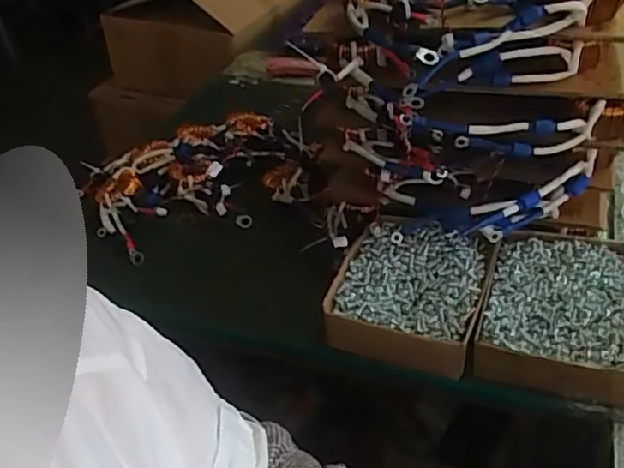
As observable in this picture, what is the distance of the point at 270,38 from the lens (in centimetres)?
128.1

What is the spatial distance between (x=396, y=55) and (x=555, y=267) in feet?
0.847

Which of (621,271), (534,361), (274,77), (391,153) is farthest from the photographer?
(274,77)

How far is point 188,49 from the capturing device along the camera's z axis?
1.307 m

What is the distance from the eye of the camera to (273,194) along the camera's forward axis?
2.477 feet

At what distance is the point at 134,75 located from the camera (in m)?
1.405

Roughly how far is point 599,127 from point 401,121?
18.4 cm

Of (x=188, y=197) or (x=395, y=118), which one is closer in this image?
(x=395, y=118)

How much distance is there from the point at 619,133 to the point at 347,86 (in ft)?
0.874

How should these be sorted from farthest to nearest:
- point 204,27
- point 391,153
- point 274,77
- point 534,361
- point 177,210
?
1. point 204,27
2. point 274,77
3. point 177,210
4. point 391,153
5. point 534,361

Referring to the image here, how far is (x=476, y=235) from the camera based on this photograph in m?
0.620

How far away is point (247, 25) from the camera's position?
1.347 m

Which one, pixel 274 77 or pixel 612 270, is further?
pixel 274 77

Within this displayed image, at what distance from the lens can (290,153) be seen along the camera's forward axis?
858 mm

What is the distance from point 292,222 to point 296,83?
17.19 inches

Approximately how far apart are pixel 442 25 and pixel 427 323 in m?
0.275

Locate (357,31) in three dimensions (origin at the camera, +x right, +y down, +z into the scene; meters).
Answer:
(0.043, -0.191, 0.557)

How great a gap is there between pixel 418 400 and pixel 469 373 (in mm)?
419

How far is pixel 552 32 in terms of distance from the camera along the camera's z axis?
0.511m

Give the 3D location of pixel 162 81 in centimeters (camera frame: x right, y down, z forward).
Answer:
(-34.5, -35.2, 139.4)

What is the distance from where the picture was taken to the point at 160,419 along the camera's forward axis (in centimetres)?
31.2

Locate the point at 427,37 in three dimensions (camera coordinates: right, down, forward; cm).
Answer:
(10.3, -17.6, 52.5)

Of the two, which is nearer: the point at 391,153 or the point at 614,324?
the point at 614,324
